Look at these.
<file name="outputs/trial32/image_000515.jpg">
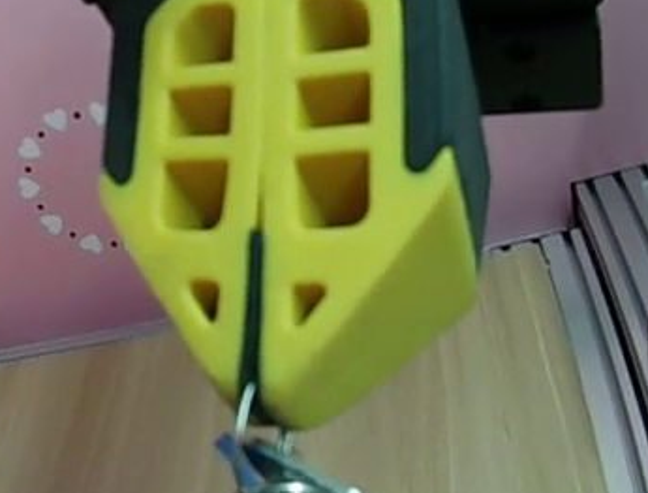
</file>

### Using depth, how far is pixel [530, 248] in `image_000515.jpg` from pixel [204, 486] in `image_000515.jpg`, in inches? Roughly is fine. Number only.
13

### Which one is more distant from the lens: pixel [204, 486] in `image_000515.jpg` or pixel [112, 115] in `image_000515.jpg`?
pixel [204, 486] in `image_000515.jpg`

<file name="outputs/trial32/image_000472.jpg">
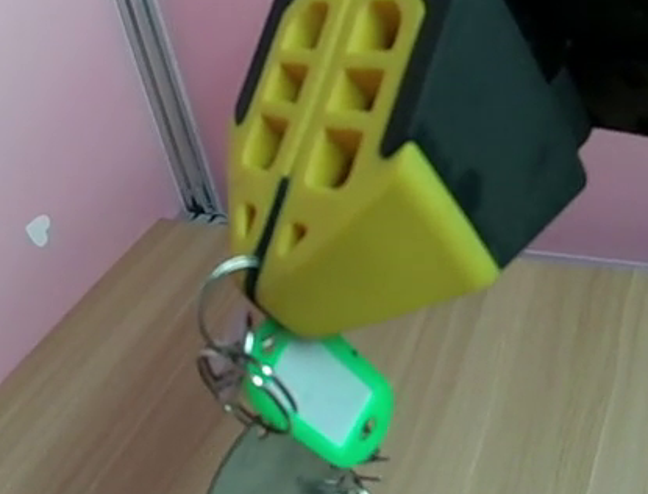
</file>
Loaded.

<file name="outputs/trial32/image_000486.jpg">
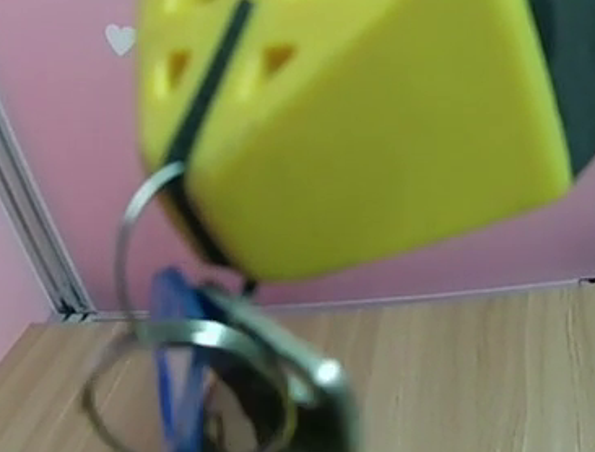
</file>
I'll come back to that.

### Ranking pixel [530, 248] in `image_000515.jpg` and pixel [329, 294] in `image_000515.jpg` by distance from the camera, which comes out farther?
pixel [530, 248] in `image_000515.jpg`

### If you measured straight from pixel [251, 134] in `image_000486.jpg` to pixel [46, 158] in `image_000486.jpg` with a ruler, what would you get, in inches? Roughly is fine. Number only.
32

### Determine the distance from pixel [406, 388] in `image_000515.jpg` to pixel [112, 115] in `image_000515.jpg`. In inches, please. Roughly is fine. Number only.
20

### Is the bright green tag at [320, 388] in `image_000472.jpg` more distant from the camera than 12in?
Nope.

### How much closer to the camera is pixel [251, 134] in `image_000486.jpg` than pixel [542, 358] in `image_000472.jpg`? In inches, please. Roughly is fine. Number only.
19

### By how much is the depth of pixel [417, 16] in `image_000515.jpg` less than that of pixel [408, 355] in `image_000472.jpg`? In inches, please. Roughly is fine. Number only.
19

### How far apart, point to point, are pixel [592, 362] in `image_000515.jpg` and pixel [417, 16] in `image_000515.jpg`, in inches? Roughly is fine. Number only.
20

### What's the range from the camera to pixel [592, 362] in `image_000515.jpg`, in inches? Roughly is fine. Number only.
22

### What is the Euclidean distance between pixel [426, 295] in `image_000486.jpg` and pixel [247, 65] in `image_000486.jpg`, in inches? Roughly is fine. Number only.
28

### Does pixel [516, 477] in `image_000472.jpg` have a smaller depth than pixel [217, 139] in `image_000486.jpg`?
Nope.

